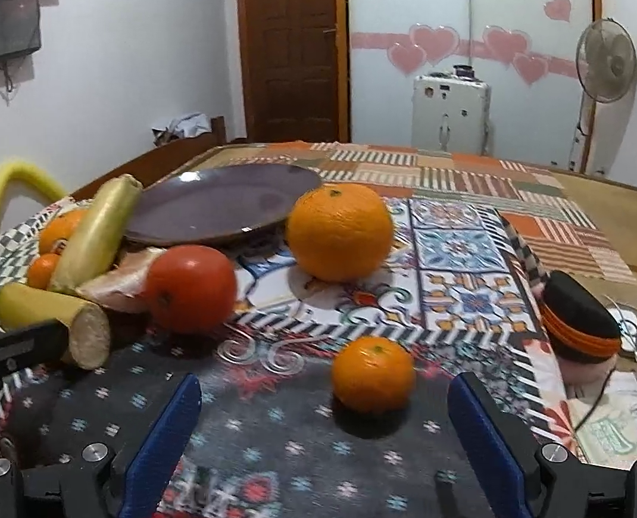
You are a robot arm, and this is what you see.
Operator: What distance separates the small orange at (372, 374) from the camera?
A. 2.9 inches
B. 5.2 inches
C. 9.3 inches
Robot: B
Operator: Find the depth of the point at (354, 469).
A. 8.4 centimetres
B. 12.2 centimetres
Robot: B
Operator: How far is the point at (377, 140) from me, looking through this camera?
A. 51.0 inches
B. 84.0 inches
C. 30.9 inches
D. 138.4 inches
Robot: B
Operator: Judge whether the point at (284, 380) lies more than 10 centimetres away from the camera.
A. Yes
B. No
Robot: A
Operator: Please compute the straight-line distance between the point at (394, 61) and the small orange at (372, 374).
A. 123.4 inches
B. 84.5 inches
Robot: B
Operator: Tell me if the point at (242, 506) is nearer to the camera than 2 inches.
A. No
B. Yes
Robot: A
